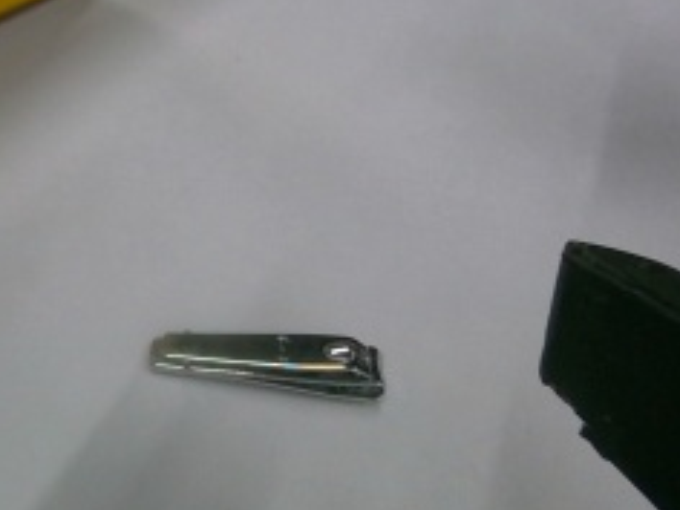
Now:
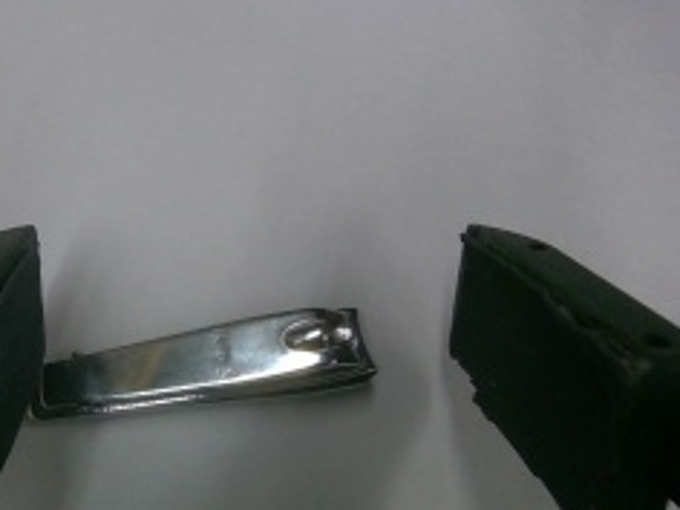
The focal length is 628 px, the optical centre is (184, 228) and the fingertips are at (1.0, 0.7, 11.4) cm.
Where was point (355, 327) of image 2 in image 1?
[373, 358]
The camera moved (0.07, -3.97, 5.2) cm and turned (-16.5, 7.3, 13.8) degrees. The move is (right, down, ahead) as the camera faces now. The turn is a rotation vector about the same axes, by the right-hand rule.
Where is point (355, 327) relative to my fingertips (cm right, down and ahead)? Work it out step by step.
Match in image 1: (373, 358)
Lens distortion: small
Without the rotation = (373, 358) rotated by (16.5, -7.3, -13.8) degrees = (291, 138)
Shift in y = 138 - 327 = -189 px
Pixels from centre = 138 - 228 = -90 px
Depth = (focal length * move down - pixels from centre * move ahead) / shift = (628 * (-3.97) - (-90) * 5.2) / (-189) = (-2493.16 - (-468)) / (-189) = -2025.16 / (-189) = 10.7 cm
Right of the camera = (x - centre x) * depth / focal length = (355 - 184) * 10.7 / 628 = 2.9 cm
Down from the camera = (y - centre y) * depth / focal length = (327 - 228) * 10.7 / 628 = 1.7 cm
From the fingertips = (right, down, depth) - fingertips = (2.9, 1.7, 10.7) - (1.0, 0.7, 11.4) = (1.9, 1.0, -0.7) cm
Between the fingers? yes
